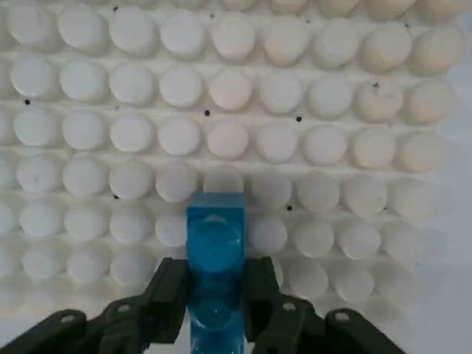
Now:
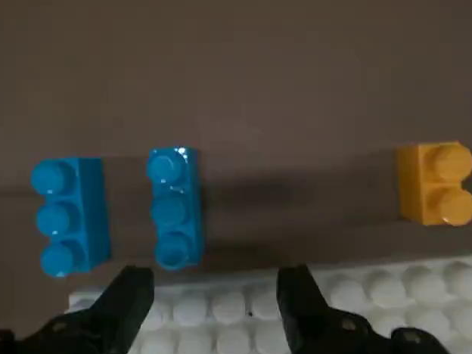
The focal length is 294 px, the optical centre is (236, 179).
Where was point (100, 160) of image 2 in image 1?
out of view
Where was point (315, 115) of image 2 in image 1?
out of view
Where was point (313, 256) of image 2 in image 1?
out of view
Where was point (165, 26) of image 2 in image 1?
out of view
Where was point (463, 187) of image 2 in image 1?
out of view
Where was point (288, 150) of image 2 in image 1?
out of view
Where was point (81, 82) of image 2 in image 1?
out of view
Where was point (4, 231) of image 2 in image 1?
out of view
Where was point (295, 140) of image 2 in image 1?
out of view
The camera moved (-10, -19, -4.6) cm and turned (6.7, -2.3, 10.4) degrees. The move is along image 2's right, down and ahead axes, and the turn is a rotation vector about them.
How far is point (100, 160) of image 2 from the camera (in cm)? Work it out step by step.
In image 1: out of view, so can't triangulate
Estimated depth ≈ 26.8 cm
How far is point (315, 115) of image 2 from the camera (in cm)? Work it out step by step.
In image 1: out of view, so can't triangulate
Estimated depth ≈ 26.0 cm
